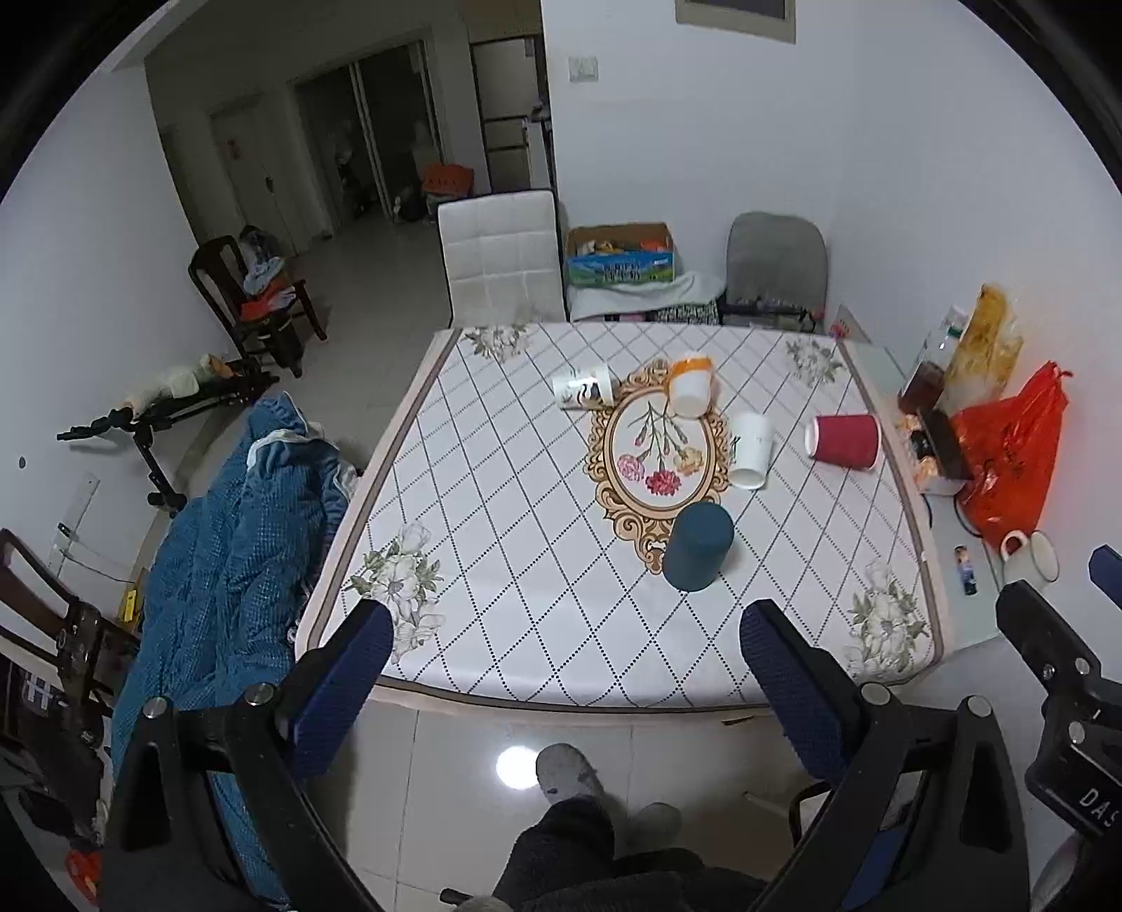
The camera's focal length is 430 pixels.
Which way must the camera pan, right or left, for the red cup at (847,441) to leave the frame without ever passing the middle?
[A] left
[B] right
[A] left

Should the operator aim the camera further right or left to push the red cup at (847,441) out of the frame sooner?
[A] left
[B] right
[A] left

